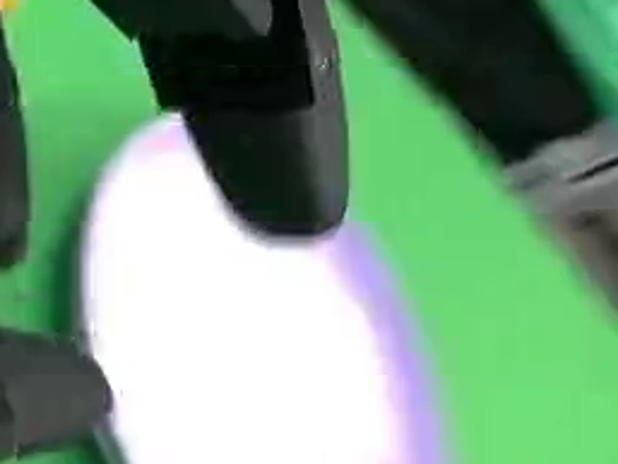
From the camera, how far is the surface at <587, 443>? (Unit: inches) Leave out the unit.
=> 24.1
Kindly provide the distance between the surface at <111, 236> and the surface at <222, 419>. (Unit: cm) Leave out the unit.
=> 7.7
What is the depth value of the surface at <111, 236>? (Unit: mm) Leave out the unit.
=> 308
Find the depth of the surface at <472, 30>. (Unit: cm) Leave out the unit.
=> 94.5
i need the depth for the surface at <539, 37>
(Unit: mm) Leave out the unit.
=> 939
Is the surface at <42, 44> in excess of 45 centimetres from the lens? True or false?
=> false
